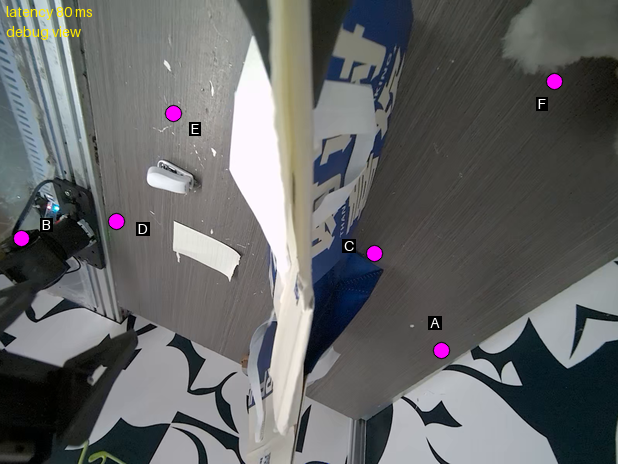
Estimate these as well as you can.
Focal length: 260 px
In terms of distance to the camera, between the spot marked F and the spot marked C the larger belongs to the spot marked C.
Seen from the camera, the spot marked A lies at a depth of 475mm.
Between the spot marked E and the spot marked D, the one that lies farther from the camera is the spot marked D.
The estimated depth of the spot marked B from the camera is 413mm.
